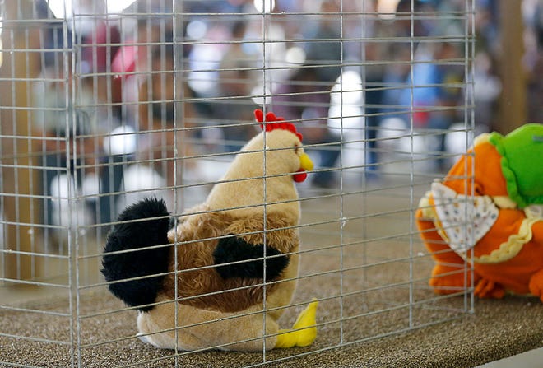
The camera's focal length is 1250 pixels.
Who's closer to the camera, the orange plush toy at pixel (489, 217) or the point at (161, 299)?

the point at (161, 299)

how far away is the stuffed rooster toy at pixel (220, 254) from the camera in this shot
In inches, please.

57.9in

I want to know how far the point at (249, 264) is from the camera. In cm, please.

146.9cm

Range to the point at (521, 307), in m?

1.744m

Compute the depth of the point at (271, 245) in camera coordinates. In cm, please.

149.2cm

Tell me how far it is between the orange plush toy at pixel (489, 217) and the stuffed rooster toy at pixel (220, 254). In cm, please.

44.0cm

